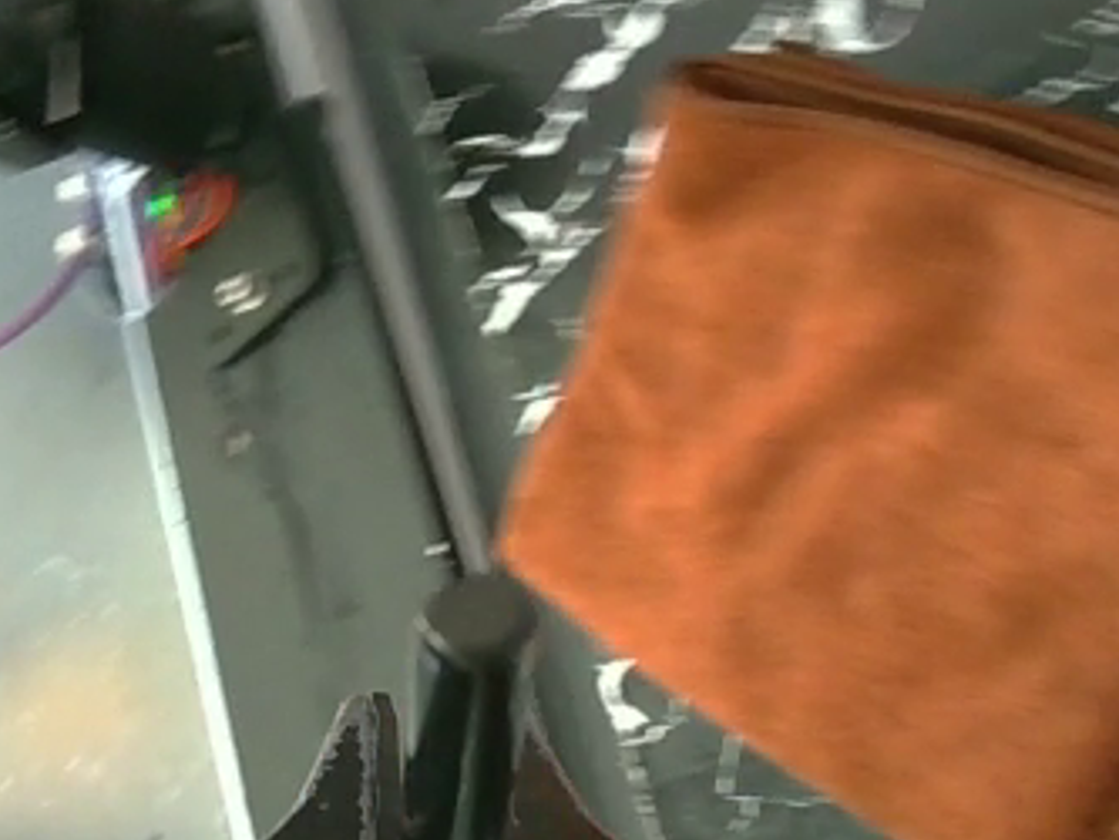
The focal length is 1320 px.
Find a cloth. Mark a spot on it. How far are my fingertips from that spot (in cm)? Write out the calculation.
Where the fingertips would meet: at (451, 723), depth ~ 14.9 cm
Cloth: at (966, 455), depth ~ 27.1 cm
Ahead = object depth - fingertip depth = 27.1 - 14.9 = 12.2 cm
Right of the fingertips ~ 10.5 cm
Down from the fingertips ~ -3.9 cm
Straight-line distance = sqrt(ahead**2 + right**2 + down**2) = sqrt(12.2**2 + 10.5**2 + (-3.9)**2) = 16.6 cm
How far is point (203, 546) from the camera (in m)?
0.492
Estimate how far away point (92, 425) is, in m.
0.555
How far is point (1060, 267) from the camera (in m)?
0.254
